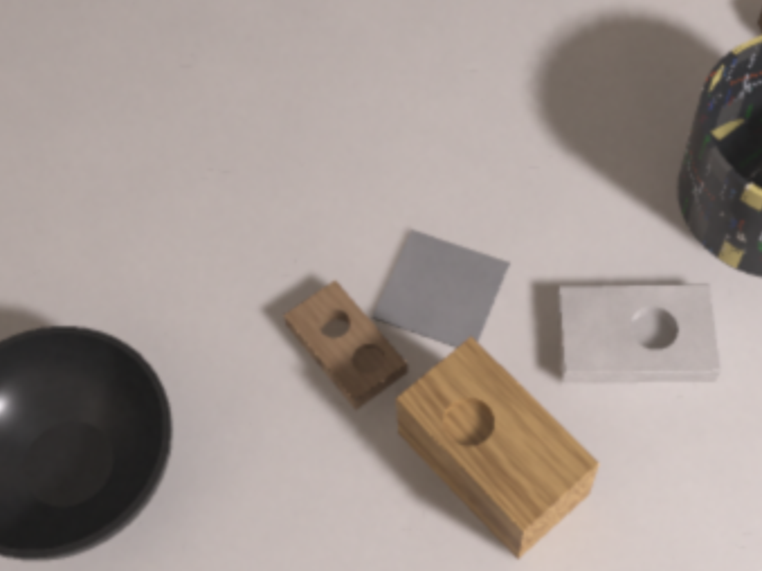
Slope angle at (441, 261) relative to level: 0 degrees
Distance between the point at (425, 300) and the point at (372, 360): 5.6 centimeters
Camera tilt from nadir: 27 degrees
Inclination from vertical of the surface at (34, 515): 60 degrees
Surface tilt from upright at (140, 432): 53 degrees
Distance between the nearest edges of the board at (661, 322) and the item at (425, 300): 3.6 centimeters
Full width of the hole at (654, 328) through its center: 3.0 centimeters
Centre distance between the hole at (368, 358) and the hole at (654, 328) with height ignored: 17.7 centimeters
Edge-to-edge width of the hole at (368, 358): 2.0 centimeters
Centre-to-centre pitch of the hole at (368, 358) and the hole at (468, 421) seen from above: 8.3 centimeters
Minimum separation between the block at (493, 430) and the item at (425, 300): 1.4 centimeters
